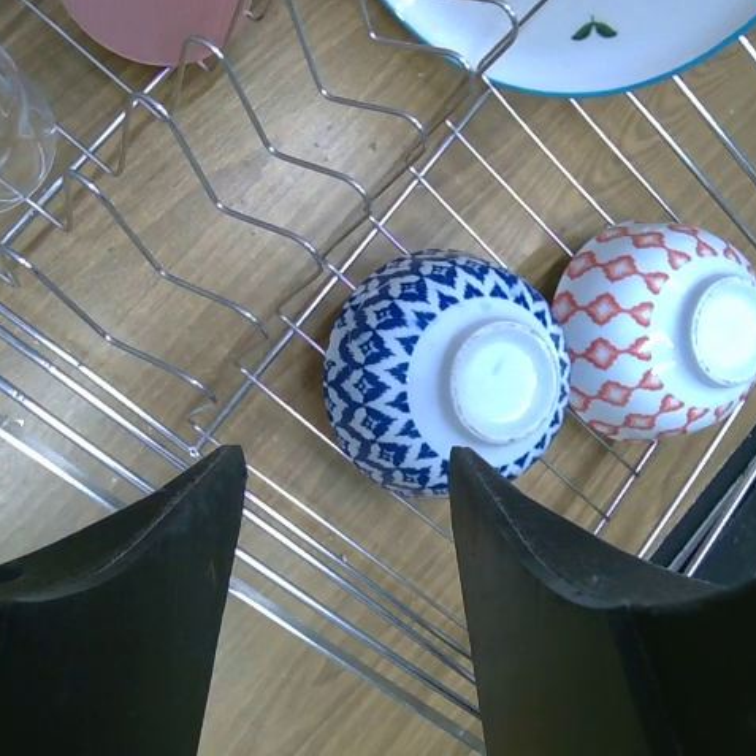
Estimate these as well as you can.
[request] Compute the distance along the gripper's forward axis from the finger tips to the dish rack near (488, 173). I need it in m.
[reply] 0.213 m
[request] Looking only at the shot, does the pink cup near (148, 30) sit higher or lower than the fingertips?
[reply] Higher
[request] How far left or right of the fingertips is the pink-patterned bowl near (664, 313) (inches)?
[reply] Right 5.4 in
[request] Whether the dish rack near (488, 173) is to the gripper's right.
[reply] Yes
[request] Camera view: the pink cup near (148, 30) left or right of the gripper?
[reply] Left
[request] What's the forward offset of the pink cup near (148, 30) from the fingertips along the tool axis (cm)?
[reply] 16.8 cm
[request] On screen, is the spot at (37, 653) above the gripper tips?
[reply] No
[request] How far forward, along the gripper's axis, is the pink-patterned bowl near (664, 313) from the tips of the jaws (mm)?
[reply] 118 mm
